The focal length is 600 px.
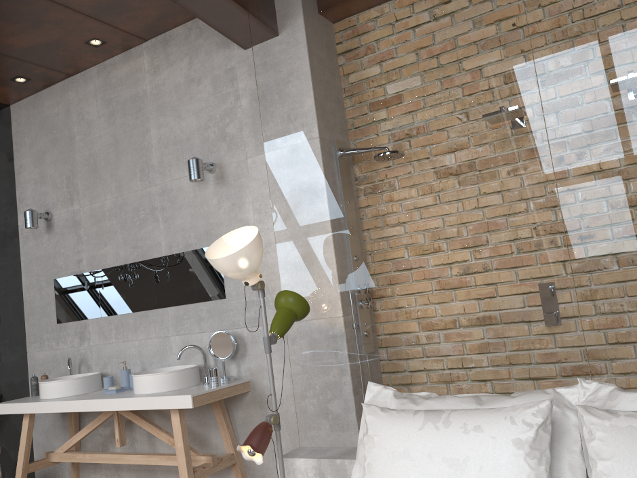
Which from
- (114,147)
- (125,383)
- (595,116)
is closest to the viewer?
(595,116)

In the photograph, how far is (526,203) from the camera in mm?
2522

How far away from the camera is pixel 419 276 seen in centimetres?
275

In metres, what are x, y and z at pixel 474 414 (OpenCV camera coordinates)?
(0.54, 0.61, 2.11)

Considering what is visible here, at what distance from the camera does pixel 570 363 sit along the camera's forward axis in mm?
2418

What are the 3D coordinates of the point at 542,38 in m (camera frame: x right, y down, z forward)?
(0.93, -0.83, 2.51)

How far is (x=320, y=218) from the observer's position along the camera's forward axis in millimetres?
3031

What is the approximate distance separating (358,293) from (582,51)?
1422 mm

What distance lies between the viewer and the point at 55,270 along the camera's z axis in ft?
16.7

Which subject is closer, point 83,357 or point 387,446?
point 387,446

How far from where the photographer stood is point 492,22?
2.62 metres

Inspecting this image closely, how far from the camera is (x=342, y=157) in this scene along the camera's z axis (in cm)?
298

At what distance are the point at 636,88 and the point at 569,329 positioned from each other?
3.19 feet

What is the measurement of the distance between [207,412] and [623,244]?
115 inches

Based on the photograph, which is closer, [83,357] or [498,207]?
[498,207]

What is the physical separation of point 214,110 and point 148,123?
2.16ft

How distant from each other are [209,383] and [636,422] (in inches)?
101

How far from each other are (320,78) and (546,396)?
1818 millimetres

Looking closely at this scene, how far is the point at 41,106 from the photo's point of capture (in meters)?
5.25

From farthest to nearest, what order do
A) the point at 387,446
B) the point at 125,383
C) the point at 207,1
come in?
the point at 125,383 → the point at 207,1 → the point at 387,446

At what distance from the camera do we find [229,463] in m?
3.92

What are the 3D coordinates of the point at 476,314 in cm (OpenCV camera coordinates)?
(69, 33, 262)

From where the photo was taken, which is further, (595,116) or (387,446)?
(595,116)
